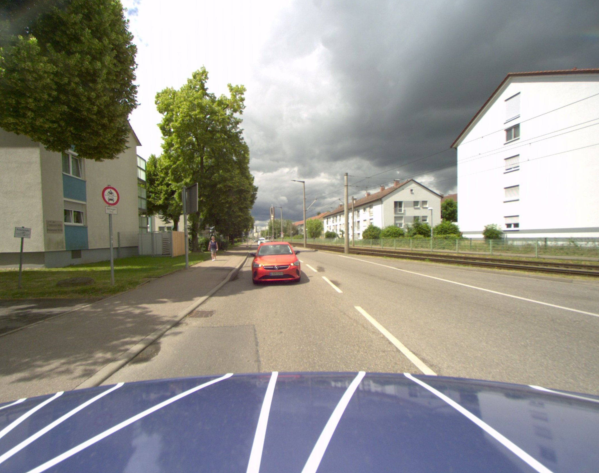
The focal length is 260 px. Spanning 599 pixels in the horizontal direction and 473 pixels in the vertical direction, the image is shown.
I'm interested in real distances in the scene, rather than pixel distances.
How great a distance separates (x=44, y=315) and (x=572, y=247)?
25778 mm

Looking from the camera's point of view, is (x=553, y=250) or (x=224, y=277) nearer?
(x=224, y=277)

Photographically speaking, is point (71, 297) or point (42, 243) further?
point (42, 243)

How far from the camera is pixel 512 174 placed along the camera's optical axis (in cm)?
2577

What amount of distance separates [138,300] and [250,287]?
3596 mm

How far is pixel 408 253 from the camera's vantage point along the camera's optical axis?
24401mm

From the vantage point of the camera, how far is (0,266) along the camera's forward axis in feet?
34.6

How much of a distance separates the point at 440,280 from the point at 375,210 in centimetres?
4363

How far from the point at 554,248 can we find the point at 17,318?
26.3 m

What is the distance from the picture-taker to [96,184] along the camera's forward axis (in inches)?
585

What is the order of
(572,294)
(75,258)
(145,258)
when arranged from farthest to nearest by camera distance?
(145,258)
(75,258)
(572,294)

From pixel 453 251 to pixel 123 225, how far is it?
27.5 m

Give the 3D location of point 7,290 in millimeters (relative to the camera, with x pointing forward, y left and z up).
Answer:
(6964, 8901, -1648)

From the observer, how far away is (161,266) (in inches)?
535

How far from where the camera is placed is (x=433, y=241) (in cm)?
2393

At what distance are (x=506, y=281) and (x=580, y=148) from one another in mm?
19261

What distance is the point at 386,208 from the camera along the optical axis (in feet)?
158

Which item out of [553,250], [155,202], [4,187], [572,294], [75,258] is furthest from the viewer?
[155,202]

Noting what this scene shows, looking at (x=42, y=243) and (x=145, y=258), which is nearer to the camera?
(x=42, y=243)

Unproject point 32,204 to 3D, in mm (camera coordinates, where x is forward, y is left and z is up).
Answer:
(10673, 12223, 1482)

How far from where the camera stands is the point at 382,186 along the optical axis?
58999 millimetres

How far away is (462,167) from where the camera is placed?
1239 inches

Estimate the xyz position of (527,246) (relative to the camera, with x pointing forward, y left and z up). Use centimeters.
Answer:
(1976, -1589, -77)
